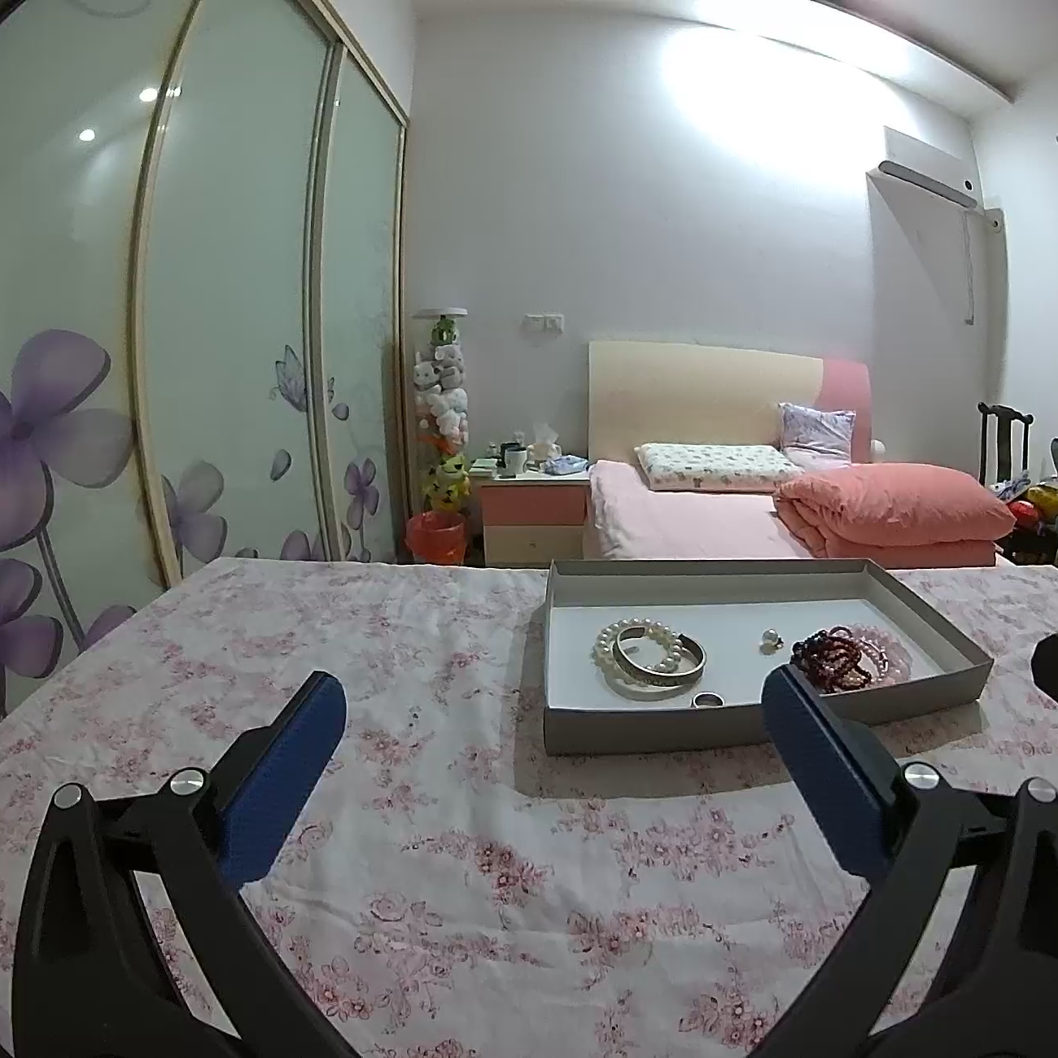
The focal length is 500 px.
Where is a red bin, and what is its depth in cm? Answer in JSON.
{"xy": [435, 538], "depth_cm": 201.9}
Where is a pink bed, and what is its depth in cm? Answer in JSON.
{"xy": [719, 522], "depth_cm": 157.6}
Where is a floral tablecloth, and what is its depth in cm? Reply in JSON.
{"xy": [434, 855], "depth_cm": 19.0}
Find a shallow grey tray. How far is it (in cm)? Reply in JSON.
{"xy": [637, 725], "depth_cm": 24.9}
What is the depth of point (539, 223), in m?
2.03
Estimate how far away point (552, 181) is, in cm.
196.1
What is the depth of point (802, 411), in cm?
210.3
